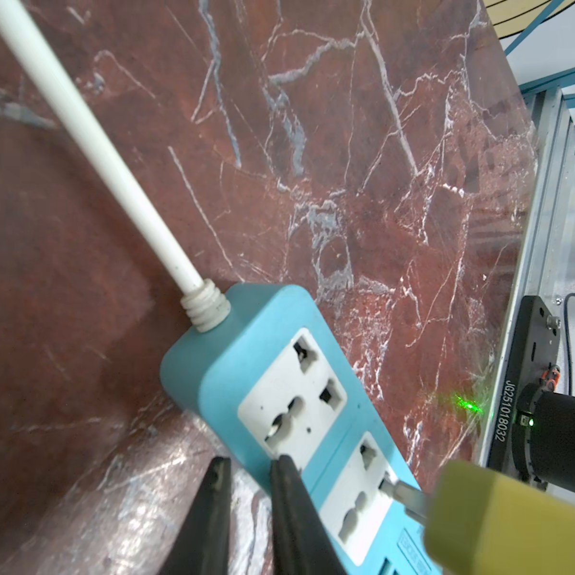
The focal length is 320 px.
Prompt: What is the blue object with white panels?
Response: It is a power strip with sockets.

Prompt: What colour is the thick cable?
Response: White

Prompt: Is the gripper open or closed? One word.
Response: Open

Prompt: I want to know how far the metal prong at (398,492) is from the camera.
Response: 118 mm

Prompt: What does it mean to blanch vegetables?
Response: Boil briefly, then chill in ice water

